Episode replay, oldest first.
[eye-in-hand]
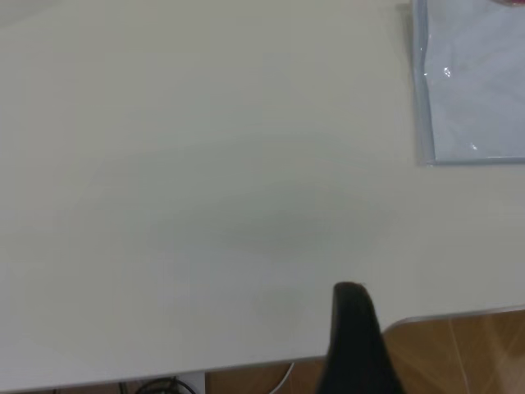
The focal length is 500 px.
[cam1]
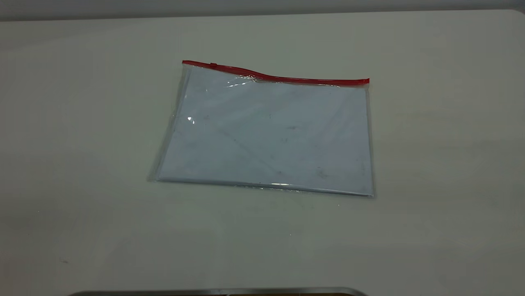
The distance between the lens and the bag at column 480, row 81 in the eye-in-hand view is 55.4 cm.
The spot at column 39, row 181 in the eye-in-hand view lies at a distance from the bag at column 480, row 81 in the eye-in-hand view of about 48.5 cm.
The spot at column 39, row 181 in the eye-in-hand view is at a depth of 53.0 cm.
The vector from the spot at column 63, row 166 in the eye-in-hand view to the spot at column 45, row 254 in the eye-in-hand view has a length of 9.8 cm.
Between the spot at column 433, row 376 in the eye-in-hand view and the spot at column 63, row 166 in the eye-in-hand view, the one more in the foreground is the spot at column 63, row 166 in the eye-in-hand view.
